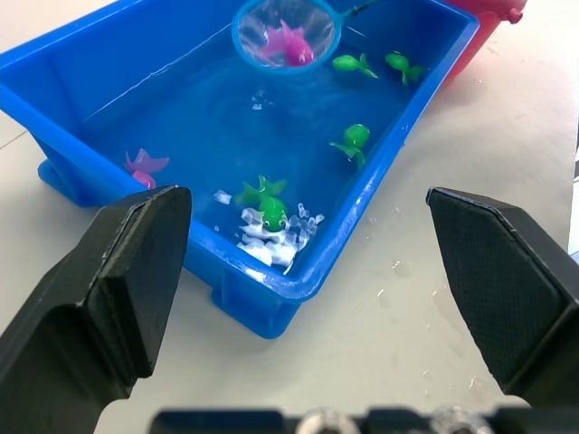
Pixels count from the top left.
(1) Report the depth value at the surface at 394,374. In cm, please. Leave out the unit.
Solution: 21.2
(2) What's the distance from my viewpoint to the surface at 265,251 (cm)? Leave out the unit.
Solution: 21.9
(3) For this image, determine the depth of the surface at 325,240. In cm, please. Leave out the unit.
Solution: 16.5
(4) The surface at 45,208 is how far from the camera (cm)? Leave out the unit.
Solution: 22.0
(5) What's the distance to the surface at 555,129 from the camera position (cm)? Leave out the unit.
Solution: 37.5
